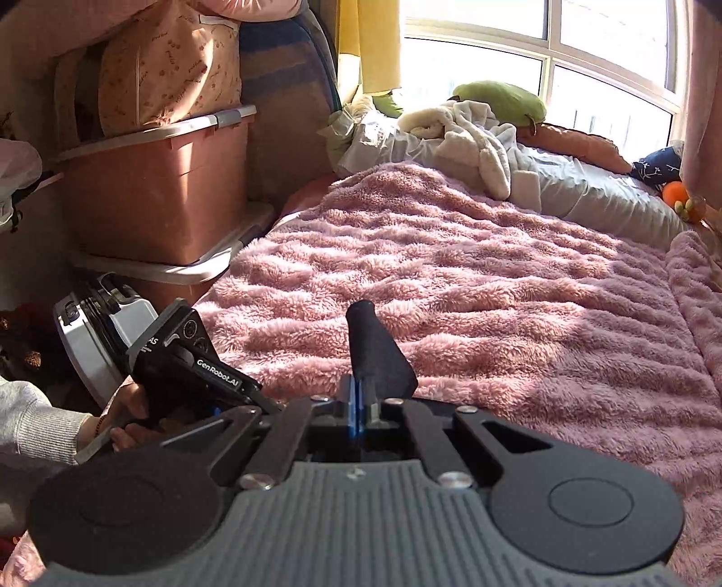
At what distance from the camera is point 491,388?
1.186ft

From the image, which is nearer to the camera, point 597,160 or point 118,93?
point 118,93

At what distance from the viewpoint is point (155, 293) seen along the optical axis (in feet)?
2.639

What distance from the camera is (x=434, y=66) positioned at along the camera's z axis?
1363 mm

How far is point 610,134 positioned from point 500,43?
74.3 cm

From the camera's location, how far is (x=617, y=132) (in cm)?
122.5

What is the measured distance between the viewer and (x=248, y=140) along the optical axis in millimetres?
940

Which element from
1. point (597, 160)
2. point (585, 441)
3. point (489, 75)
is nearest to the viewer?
point (585, 441)

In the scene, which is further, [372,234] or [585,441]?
[372,234]

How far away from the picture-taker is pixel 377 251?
2.017 ft

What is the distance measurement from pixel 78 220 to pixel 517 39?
1967mm

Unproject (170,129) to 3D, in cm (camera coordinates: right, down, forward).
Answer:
(-39.7, -36.5, 56.5)

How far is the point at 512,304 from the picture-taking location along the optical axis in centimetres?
50.2

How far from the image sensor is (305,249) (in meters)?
0.599

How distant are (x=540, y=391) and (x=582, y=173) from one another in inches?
36.14

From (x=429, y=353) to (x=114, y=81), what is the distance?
2.828 ft

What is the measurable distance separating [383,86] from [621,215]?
86.8cm

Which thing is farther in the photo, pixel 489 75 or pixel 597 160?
pixel 489 75

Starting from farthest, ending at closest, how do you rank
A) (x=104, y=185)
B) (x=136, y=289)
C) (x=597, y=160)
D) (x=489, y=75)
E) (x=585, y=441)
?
1. (x=489, y=75)
2. (x=597, y=160)
3. (x=136, y=289)
4. (x=104, y=185)
5. (x=585, y=441)

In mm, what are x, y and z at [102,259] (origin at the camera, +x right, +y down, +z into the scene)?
(-786, -133, 812)

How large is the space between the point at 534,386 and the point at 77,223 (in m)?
1.206

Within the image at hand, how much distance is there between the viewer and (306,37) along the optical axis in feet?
2.458

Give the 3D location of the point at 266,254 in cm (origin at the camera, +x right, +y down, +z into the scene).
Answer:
(-16.5, -8.5, 57.9)
